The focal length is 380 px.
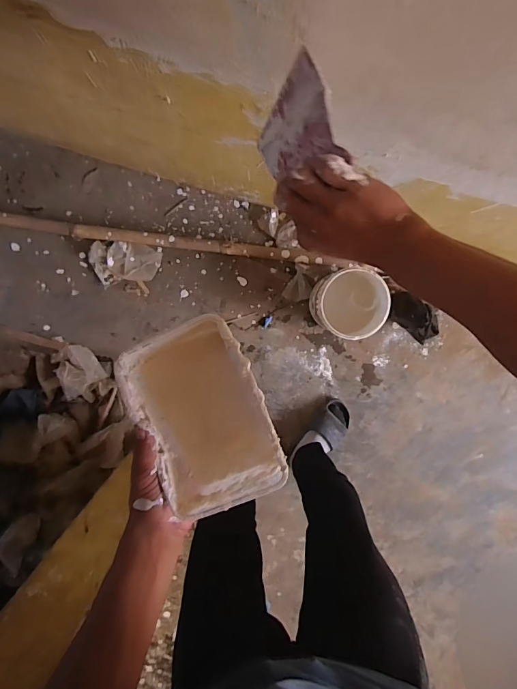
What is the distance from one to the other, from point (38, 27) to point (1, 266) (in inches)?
31.26

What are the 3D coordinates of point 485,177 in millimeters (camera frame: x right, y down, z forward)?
(345, -253, 575)

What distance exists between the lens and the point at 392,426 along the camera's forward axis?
118.5 centimetres

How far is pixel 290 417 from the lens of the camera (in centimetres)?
114.6

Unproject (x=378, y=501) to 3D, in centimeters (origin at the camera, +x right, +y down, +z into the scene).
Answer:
(37.7, 49.2, 118.6)

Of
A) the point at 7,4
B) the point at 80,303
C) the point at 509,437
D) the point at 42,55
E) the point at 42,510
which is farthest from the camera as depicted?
the point at 509,437

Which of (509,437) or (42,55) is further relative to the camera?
(509,437)

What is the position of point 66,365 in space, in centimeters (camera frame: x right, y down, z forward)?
(-53.6, 5.8, 105.8)

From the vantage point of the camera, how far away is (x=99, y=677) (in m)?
0.34

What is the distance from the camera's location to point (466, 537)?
125.8 centimetres

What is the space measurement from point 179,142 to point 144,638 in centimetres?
80.9

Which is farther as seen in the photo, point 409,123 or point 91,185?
point 91,185

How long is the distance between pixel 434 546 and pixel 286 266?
1.01 m

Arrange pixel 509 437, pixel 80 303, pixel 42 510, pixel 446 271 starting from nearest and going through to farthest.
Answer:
pixel 446 271 → pixel 42 510 → pixel 80 303 → pixel 509 437

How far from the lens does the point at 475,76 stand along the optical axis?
0.37 m

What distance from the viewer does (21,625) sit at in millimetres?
479

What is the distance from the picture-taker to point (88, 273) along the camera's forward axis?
3.605ft

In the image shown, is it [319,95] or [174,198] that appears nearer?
[319,95]

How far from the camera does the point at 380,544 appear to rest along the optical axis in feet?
3.90

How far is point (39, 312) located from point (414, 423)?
1181 millimetres

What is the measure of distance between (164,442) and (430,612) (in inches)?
51.55

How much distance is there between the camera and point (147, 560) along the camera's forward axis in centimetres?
35.9

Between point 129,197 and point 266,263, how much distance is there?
43.8 centimetres
